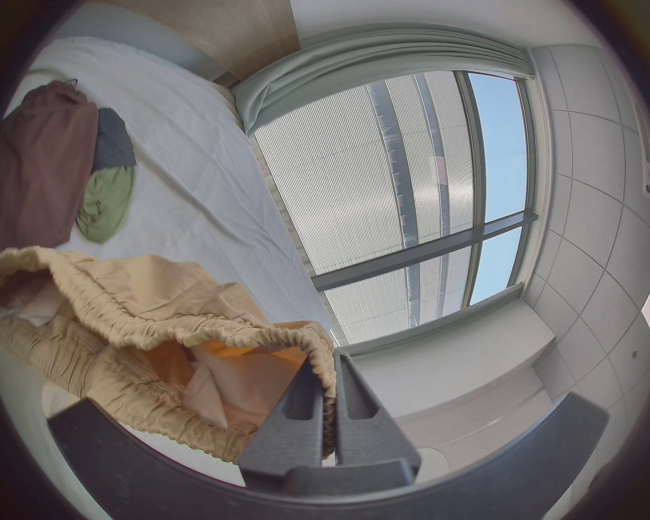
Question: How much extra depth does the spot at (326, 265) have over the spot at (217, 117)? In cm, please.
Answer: 93.7

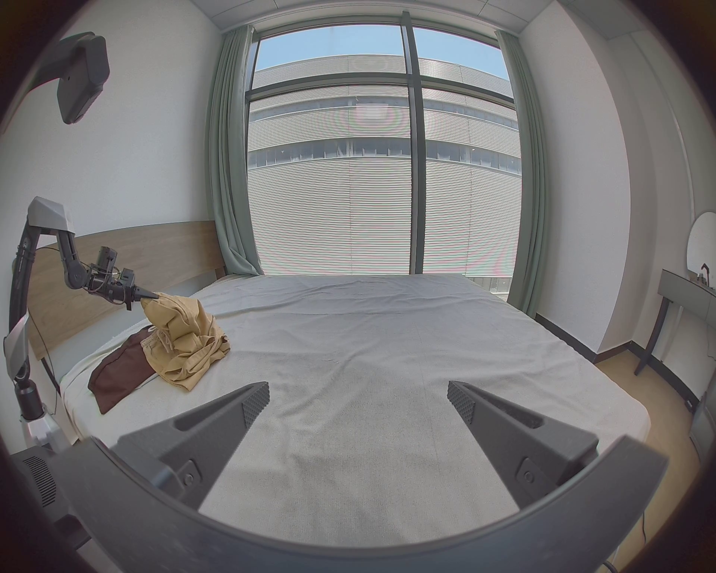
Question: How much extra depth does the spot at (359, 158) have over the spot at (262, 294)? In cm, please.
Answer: 26.1

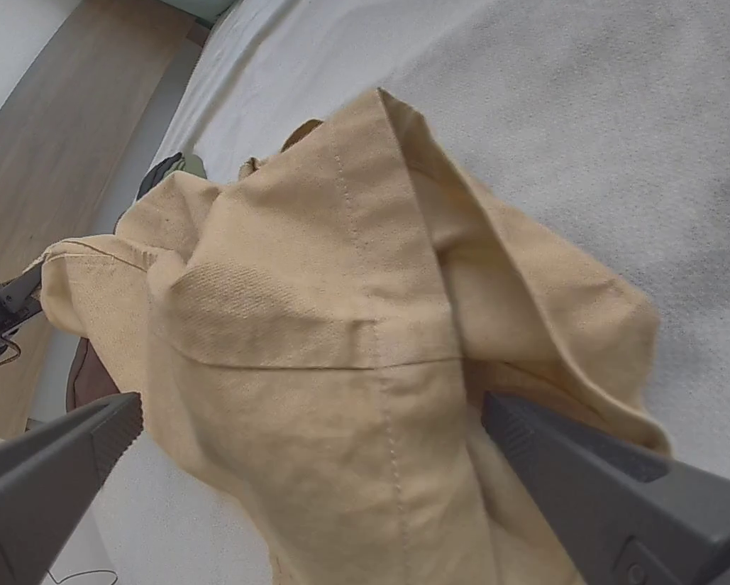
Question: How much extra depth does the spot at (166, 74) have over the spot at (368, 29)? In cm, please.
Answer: 72.9

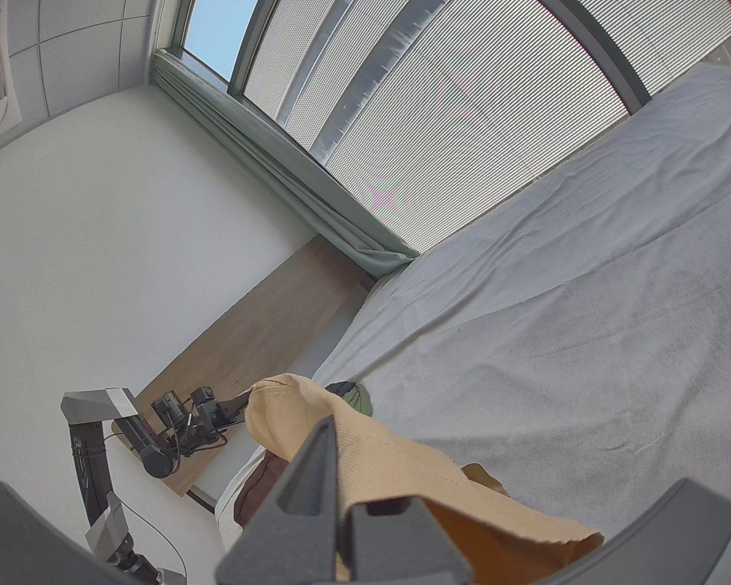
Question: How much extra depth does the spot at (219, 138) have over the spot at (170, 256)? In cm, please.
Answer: 30.6

